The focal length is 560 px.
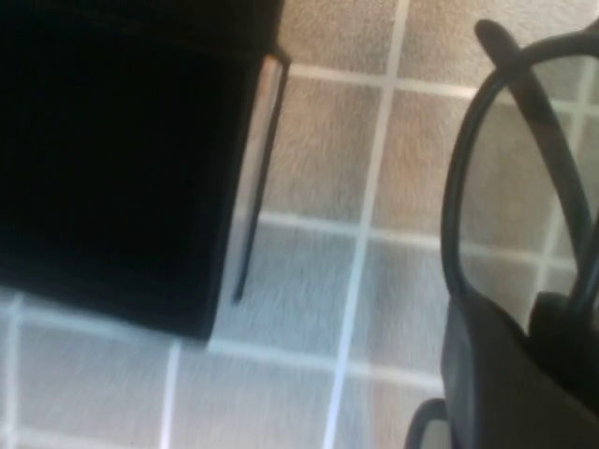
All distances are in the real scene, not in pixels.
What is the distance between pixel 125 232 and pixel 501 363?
10.2 cm

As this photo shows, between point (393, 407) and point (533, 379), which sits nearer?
point (533, 379)

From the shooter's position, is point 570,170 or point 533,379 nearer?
point 533,379

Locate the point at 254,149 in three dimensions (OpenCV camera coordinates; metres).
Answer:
(-0.010, -0.022, 0.150)

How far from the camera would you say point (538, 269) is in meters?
0.151

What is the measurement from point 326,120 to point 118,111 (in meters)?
0.053

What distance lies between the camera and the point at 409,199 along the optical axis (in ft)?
0.491

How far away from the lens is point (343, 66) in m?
0.145

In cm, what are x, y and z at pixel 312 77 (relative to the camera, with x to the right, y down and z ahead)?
(0.5, -4.0, 14.6)

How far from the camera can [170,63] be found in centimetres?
13.9

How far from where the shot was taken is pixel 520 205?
0.148 meters

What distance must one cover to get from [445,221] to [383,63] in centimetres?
4.4

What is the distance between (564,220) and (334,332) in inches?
2.67

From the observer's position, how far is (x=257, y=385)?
16.3cm

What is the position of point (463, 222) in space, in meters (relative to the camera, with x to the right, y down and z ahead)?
(0.046, -0.002, 0.151)

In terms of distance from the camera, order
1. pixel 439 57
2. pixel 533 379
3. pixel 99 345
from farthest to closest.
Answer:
pixel 99 345 > pixel 439 57 > pixel 533 379

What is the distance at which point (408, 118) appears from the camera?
0.146 meters

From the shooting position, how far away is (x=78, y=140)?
145 mm

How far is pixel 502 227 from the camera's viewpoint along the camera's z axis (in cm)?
15.0

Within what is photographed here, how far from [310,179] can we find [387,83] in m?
0.032

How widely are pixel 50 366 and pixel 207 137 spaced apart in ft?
0.276

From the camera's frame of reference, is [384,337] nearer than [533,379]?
No

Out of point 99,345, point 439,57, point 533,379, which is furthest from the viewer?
point 99,345
